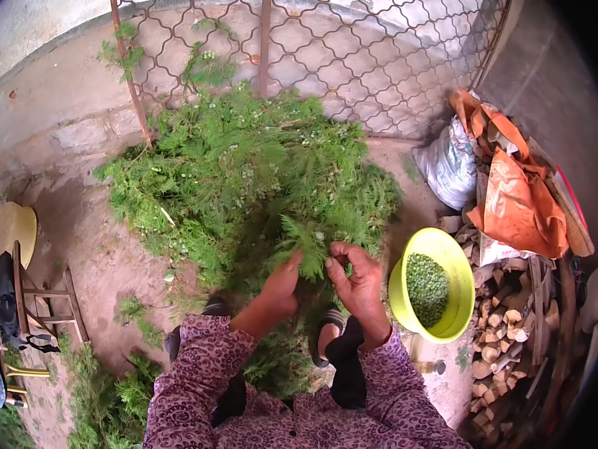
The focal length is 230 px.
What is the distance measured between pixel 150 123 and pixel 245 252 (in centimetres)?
67.5

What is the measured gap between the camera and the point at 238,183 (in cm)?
73.8

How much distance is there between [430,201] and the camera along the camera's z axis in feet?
3.86

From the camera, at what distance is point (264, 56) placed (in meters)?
0.70

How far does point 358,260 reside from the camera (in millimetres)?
307

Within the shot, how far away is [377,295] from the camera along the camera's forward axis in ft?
1.02

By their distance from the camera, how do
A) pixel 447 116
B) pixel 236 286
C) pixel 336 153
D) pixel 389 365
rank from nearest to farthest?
pixel 389 365, pixel 236 286, pixel 336 153, pixel 447 116

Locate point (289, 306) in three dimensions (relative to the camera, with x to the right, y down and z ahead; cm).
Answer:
(-1.3, 12.6, 33.8)

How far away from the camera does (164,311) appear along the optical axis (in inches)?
25.70

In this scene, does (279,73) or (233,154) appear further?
(279,73)

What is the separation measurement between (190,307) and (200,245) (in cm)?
22.1

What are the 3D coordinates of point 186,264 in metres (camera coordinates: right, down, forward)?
(-0.400, 0.146, 0.745)

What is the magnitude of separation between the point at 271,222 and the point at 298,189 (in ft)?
0.46

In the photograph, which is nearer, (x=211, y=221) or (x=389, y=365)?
(x=389, y=365)

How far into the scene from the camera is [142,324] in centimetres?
61.3

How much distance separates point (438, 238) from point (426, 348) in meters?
0.48

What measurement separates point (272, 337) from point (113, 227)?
78.4cm

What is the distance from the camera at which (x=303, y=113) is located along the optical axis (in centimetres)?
91.3

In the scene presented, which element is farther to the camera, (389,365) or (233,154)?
(233,154)

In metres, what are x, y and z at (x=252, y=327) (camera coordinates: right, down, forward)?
(-0.065, 0.152, 0.310)

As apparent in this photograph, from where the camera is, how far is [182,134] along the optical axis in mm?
820

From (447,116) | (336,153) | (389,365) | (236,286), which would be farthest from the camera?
(447,116)

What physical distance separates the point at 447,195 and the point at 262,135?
1.04m
